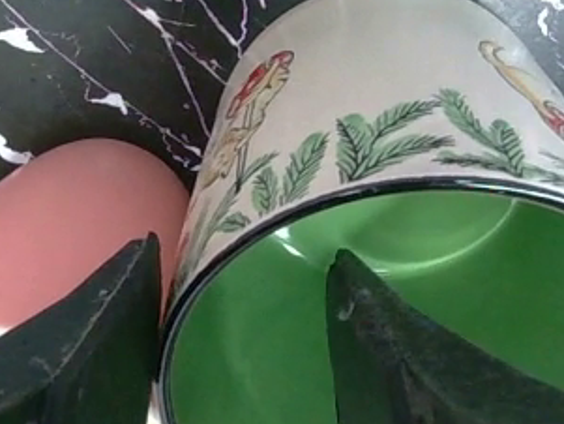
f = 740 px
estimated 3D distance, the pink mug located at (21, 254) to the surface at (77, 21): 0.083 m
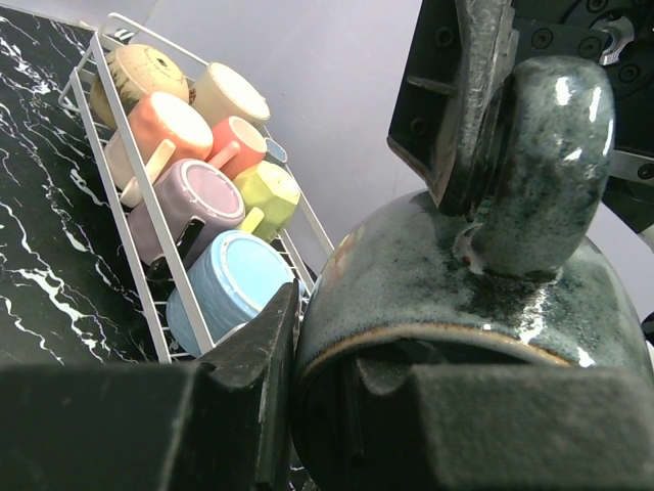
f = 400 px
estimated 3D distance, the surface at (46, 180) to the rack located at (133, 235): 0.128 m
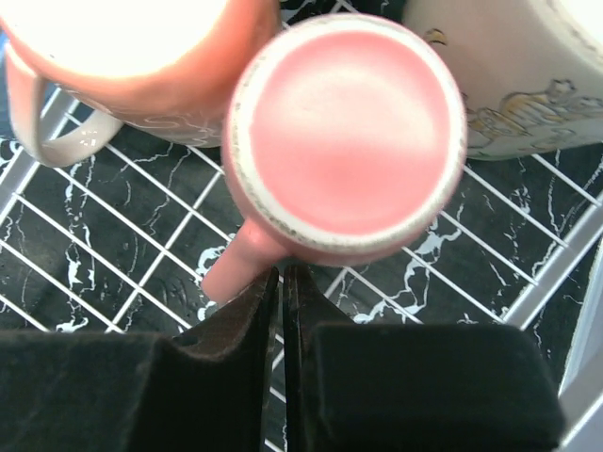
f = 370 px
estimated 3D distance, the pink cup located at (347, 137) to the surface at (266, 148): 0.020 m
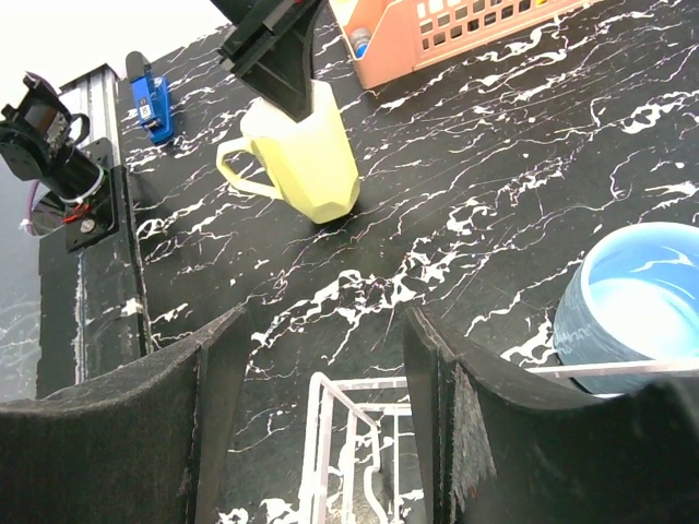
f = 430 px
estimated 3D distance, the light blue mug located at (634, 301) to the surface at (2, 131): 0.618 m
